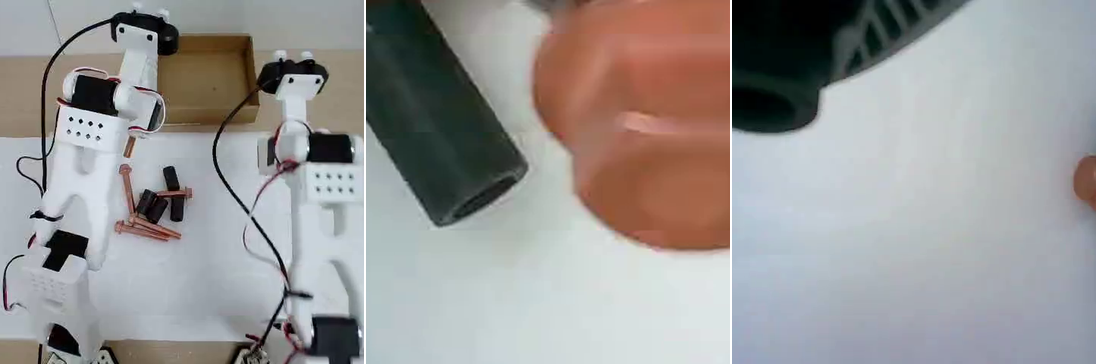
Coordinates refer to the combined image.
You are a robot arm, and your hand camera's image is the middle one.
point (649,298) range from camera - 10 inches.
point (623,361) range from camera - 10 inches.
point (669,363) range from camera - 10 inches.
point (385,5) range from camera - 8 inches.
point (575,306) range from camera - 10 inches.
